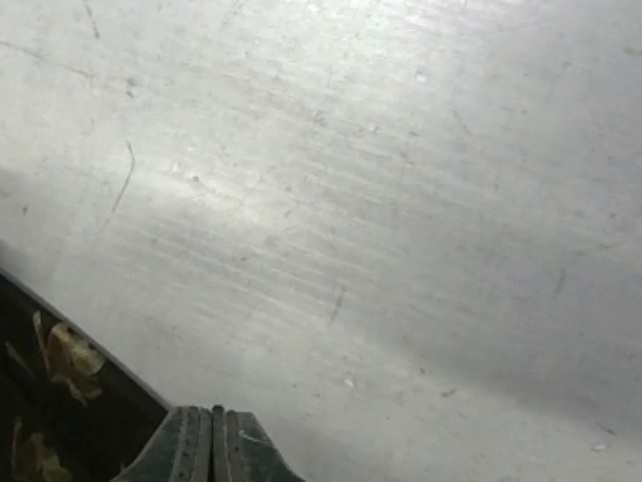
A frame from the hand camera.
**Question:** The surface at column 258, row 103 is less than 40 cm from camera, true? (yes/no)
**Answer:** Yes

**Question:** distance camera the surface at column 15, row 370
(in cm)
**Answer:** 22.2 cm

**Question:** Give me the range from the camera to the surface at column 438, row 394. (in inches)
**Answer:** 7.5 in

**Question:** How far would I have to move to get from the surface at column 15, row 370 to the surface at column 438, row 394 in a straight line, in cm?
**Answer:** 13.3 cm

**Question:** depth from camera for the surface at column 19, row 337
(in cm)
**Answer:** 21.8 cm

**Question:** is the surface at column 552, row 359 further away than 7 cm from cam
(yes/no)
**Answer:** Yes

